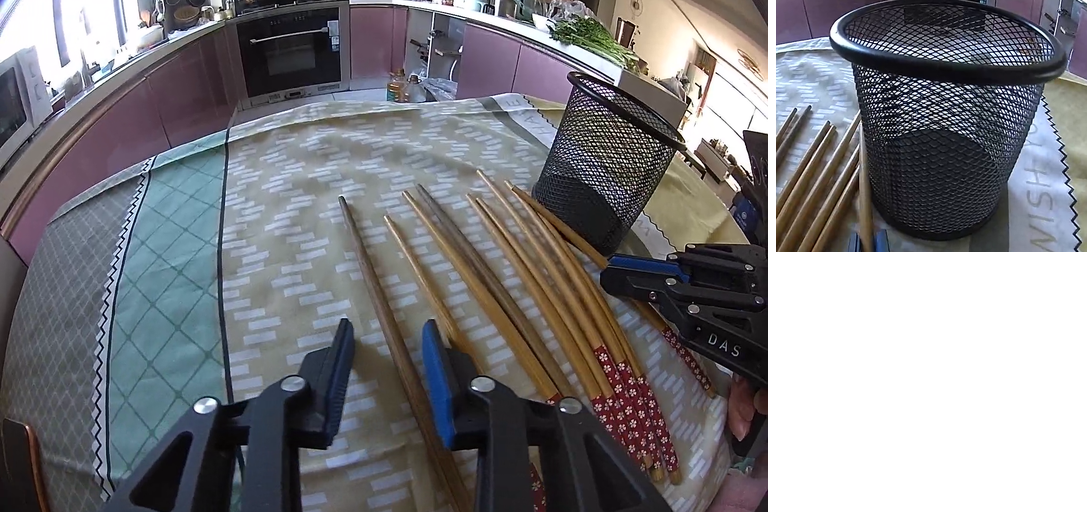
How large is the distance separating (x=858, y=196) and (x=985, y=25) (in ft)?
0.388

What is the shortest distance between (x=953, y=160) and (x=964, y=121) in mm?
16

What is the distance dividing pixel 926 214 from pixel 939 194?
17mm

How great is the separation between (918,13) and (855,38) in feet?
0.141

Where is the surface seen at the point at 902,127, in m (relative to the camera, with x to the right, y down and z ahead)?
(-0.009, 0.001, 0.083)

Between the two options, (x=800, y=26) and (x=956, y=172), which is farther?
(x=800, y=26)

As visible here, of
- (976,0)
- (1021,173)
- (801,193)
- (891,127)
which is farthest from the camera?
(976,0)

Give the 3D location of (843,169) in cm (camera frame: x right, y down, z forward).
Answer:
(-5.6, 2.7, 15.2)

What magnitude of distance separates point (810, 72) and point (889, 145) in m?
0.204

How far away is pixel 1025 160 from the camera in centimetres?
17.3

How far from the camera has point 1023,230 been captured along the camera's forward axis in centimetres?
13.1

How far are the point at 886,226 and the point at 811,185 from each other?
5.6 centimetres

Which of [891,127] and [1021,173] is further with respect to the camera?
[1021,173]

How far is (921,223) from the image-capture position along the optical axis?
116mm

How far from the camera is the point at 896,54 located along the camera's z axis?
6.4cm

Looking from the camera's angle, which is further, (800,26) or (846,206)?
(800,26)

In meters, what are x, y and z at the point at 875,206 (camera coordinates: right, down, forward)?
(-0.031, 0.045, 0.133)

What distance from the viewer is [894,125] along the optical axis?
0.084 meters

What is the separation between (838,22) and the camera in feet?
0.296

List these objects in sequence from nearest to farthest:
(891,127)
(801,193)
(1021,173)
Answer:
(891,127) < (801,193) < (1021,173)

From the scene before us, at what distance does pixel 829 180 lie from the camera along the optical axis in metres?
0.144

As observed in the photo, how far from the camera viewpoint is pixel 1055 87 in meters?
0.250

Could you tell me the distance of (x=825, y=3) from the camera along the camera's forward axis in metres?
1.117
